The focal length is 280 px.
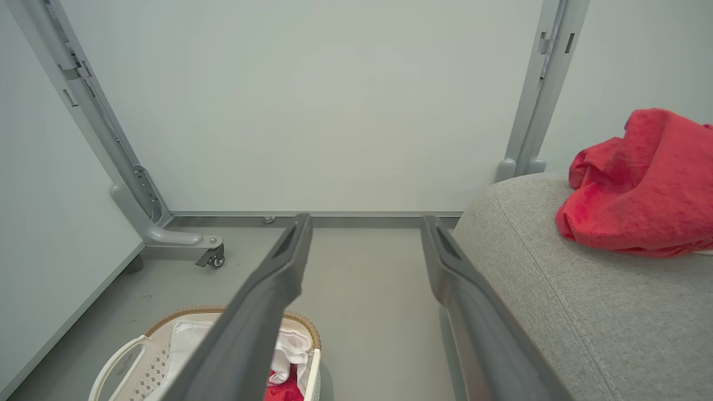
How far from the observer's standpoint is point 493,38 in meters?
0.523

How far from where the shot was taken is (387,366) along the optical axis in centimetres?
50.9

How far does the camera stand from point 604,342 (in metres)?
0.201

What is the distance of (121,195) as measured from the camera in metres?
0.636

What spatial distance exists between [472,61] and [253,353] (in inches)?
24.99

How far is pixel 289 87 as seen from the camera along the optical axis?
23.81 inches

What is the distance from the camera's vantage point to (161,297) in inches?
26.52

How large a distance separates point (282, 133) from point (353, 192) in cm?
24.1

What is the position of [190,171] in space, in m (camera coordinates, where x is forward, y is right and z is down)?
(0.748, -0.462, -0.079)

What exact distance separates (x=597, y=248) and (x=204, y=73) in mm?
743

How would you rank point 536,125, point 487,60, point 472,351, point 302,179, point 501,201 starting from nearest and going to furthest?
point 472,351, point 501,201, point 487,60, point 536,125, point 302,179

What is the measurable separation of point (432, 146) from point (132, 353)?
694 millimetres

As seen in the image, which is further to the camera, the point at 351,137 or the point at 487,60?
the point at 351,137

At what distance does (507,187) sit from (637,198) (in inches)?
6.86

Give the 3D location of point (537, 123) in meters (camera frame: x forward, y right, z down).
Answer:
(0.606, 0.408, -0.172)

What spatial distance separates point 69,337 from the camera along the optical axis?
0.593m

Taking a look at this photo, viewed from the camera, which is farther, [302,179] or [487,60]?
[302,179]

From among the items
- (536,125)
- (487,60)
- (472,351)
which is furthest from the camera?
(536,125)

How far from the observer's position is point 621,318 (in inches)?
8.12

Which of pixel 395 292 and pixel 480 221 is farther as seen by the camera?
pixel 395 292

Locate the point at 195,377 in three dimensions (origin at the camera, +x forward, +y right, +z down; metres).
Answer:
(0.054, -0.033, 0.036)

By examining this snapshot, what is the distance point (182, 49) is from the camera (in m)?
0.571

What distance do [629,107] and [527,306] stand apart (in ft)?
1.972
